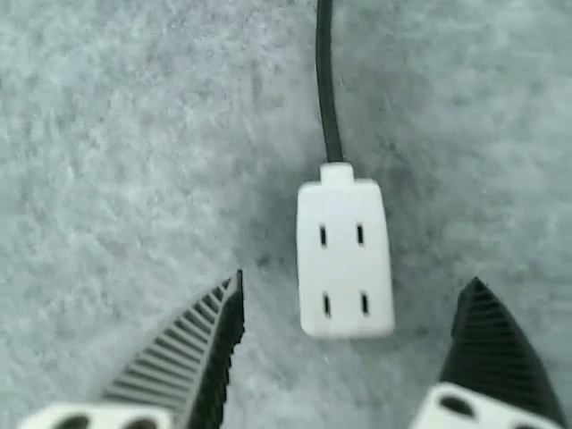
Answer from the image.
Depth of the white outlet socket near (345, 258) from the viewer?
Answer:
0.131 meters
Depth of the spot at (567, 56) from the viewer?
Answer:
0.142 meters
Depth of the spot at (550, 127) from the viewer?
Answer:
0.143 meters
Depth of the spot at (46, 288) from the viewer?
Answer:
0.168 meters
